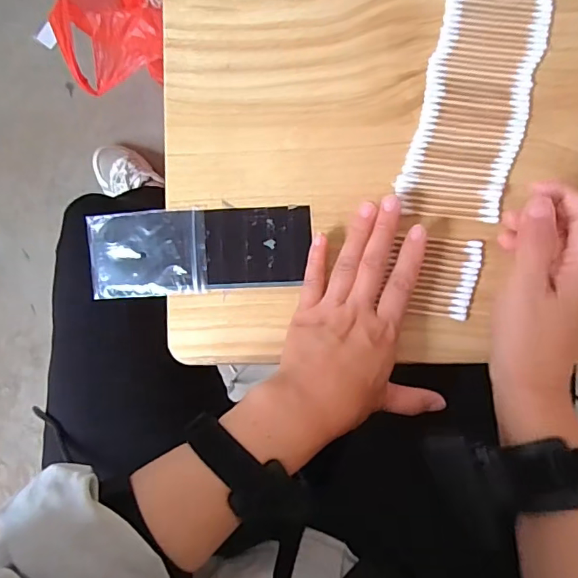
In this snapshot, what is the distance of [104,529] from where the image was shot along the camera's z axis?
0.724ft

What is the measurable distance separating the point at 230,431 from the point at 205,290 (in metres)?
0.130

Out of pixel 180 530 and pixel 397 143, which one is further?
pixel 397 143

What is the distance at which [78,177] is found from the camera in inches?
37.14

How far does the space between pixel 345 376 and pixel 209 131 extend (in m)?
0.215

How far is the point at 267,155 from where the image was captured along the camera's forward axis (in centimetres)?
38.0

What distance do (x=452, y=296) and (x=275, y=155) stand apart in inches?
6.60

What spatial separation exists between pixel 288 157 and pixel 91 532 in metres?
0.281

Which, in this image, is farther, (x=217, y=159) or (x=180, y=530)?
(x=217, y=159)

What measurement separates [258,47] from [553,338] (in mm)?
291

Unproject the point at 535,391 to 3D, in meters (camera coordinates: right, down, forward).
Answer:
(0.137, 0.058, 0.285)

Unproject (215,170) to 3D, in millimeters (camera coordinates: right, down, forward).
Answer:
(-58, -92, 381)

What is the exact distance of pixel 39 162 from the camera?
3.099ft

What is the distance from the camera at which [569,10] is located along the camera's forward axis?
0.368 metres

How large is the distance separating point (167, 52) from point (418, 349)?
0.986 ft

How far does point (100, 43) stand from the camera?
2.556ft

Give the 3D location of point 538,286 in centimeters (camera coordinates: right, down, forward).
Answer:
(13.9, -0.1, 28.6)

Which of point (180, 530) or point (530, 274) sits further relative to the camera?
point (530, 274)

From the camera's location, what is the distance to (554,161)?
36.6 centimetres

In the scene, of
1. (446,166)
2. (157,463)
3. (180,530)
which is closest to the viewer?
(180,530)

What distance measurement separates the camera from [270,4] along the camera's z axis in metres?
0.384

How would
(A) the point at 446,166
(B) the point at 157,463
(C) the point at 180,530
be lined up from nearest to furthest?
(C) the point at 180,530
(B) the point at 157,463
(A) the point at 446,166

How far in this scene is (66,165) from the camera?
950mm
